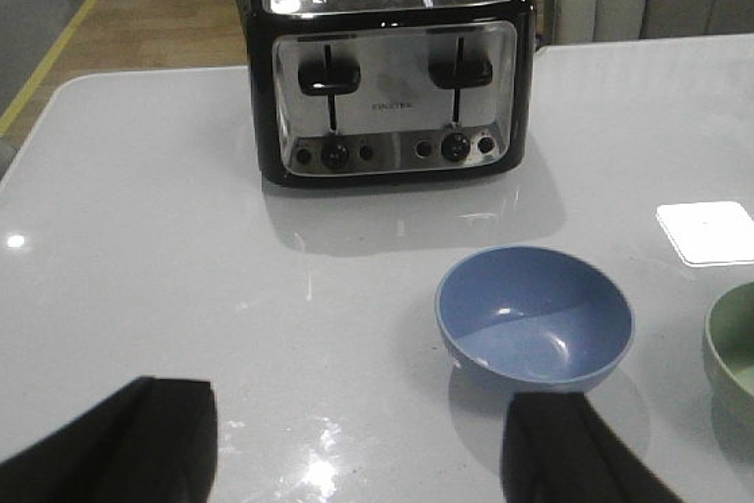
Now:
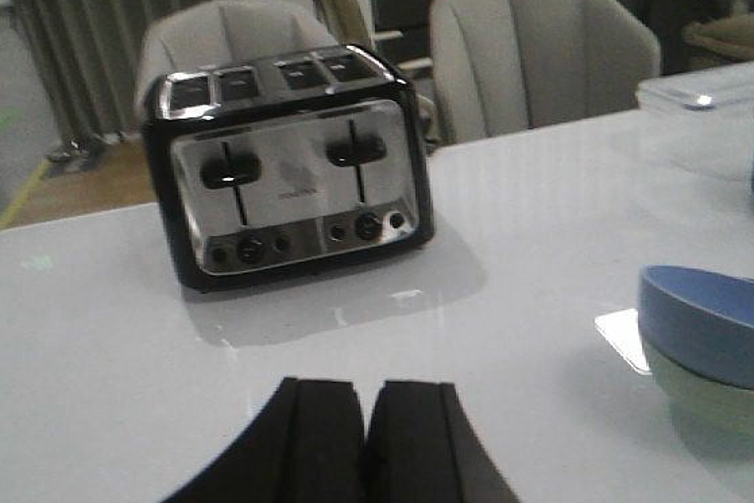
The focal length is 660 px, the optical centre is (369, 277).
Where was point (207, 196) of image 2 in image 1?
[300, 98]
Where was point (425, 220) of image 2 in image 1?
[515, 146]
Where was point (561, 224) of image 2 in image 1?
[653, 168]
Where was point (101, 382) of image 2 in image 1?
[187, 265]
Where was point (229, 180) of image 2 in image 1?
[326, 87]
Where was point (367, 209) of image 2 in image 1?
[458, 130]
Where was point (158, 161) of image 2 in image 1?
[258, 55]
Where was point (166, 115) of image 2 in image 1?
[272, 6]
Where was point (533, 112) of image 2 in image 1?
[650, 0]
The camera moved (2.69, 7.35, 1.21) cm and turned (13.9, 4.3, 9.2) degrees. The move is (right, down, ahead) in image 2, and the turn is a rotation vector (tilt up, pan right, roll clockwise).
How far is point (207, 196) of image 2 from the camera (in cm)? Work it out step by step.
In image 1: (300, 98)
Lens distortion: small
With the camera's turn undone = (300, 98) rotated by (-13.9, -4.3, -9.2) degrees = (238, 277)
Parallax in y = 277 − 196 = 81 px
Pixels from centre = 277 − 277 = 0 px
Depth = (focal length × move down − pixels from centre × move ahead) ÷ parallax = (660 × 7.35 − 0 × 1.21) ÷ 81 = (4851 − 0) ÷ 81 = 4851 ÷ 81 = 59.9 cm
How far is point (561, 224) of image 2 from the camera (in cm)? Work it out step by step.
In image 1: (653, 168)
Lens distortion: small
With the camera's turn undone = (653, 168) rotated by (-13.9, -4.3, -9.2) degrees = (584, 291)
Parallax in y = 291 − 224 = 67 px
Pixels from centre = 291 − 277 = 14 px
Depth = (focal length × move down − pixels from centre × move ahead) ÷ parallax = (660 × 7.35 − 14 × 1.21) ÷ 67 = (4851 − 16.94) ÷ 67 = 4834.06 ÷ 67 = 72.2 cm
